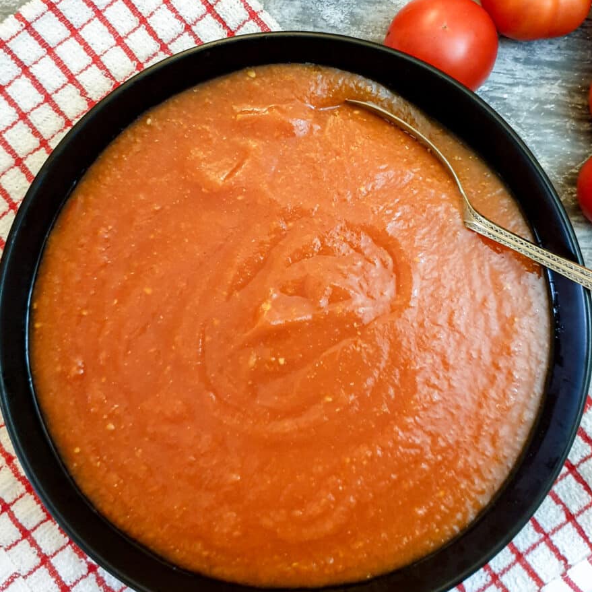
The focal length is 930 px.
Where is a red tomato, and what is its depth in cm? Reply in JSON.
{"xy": [447, 36], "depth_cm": 41.8}
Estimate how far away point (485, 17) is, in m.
0.43
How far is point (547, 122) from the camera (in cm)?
44.8
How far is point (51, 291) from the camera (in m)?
0.39
